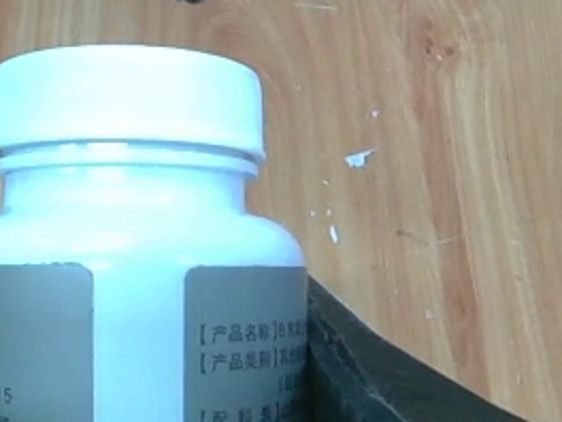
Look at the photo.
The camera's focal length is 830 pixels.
1. At what distance from the camera does the spot at pixel (356,114) appear? No need to be exact.
I'd say 42 cm.
2. At what distance from the camera does the spot at pixel (190,310) appear? No need to be exact.
I'd say 9 cm.
3. At what distance from the camera does the spot at pixel (490,305) appear? No need to be exact.
I'd say 38 cm.
4. At what distance from the camera does the spot at pixel (435,263) appear? No need to be exact.
I'd say 39 cm.
